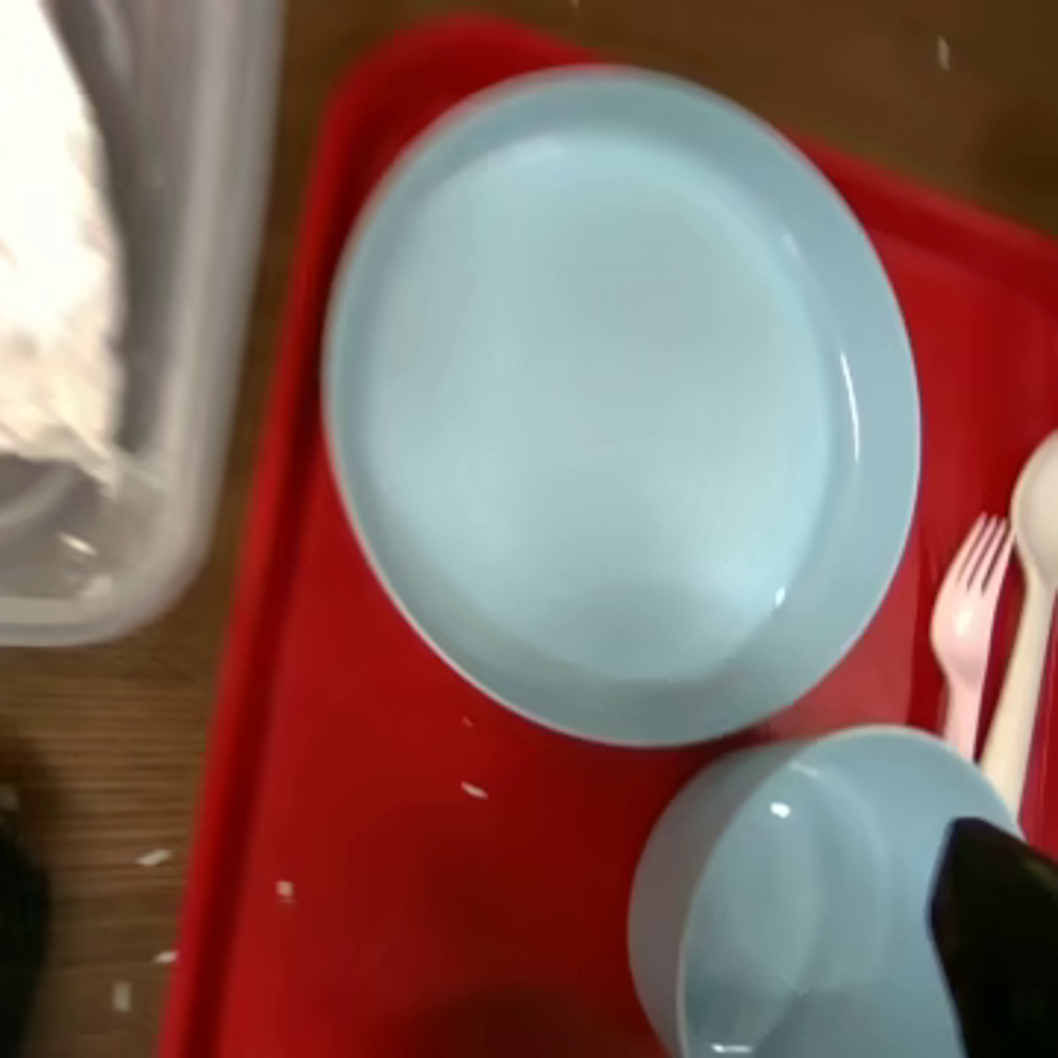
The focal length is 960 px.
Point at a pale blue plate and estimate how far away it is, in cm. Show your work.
Location: (621, 392)
Opposite edges: (621, 72), (621, 742)
Size in the image = 742 - 72 = 670 px
True size: about 18.6 cm
Depth = focal length * true size / size in the image = 960 * 18.6 / 670 = 26.7 cm
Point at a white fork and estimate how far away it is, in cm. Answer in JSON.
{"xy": [974, 577], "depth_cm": 31.8}
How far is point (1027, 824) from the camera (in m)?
0.325
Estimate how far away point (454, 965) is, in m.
0.253
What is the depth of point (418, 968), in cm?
24.9
